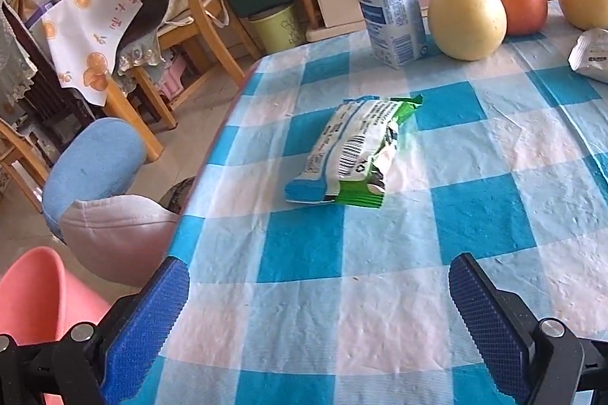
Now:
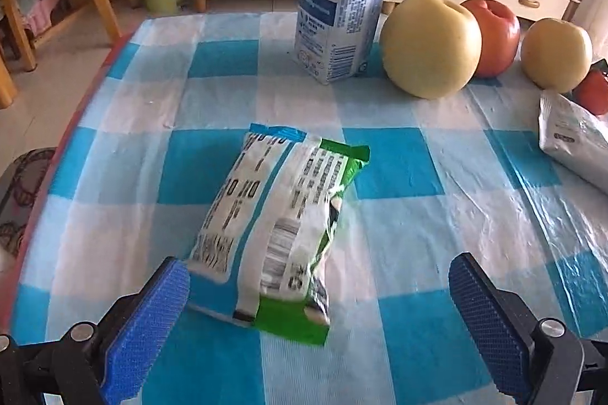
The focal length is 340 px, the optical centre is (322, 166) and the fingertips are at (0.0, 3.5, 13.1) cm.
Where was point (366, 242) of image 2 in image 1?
[423, 156]
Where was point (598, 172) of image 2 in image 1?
out of view
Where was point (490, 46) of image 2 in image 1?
[517, 6]
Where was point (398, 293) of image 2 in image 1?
[446, 184]
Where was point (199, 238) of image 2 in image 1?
[306, 161]
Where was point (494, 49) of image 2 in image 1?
[523, 8]
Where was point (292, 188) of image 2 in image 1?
[361, 120]
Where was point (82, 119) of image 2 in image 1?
[228, 121]
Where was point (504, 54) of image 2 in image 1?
[533, 10]
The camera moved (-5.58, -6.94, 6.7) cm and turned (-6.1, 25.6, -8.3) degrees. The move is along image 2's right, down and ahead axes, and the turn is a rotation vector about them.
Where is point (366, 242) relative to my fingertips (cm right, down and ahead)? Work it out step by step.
Same point in image 1: (423, 156)
Lens distortion: small
With the camera's turn undone = (423, 156) rotated by (6.1, -25.6, 8.3) degrees = (271, 123)
Parallax in y = 123 - 242 = -119 px
Pixels from centre = 123 - 166 = -43 px
Depth = (focal length × move down - pixels from centre × move ahead) / parallax = (340 × (-6.94) - (-43) × 6.7) / (-119) = (-2359.6 - (-288.1)) / (-119) = -2071.5 / (-119) = 17.4 cm
Right of the camera = (x - centre x) × depth / focal length = (366 - 322) × 17.4 / 340 = 2.3 cm
Down from the camera = (y - centre y) × depth / focal length = (242 - 166) × 17.4 / 340 = 3.9 cm
From the fingertips = (right, down, depth) - fingertips = (2.3, 3.9, 17.4) - (0.0, 3.5, 13.1) = (2.3, 0.4, 4.3) cm
Is that point where the fingertips would close? no
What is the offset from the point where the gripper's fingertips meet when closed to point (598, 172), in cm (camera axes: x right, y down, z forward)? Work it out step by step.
Same point in image 1: out of view, so can't triangulate
Depth ≈ 20.7 cm
Right of the camera ≈ 22.4 cm
Down from the camera ≈ 0.5 cm
From the fingertips = (right, down, depth) - fingertips = (22.4, 0.5, 20.7) - (0.0, 3.5, 13.1) = (22.4, -3.0, 7.6) cm
Is that point where the fingertips would close? no
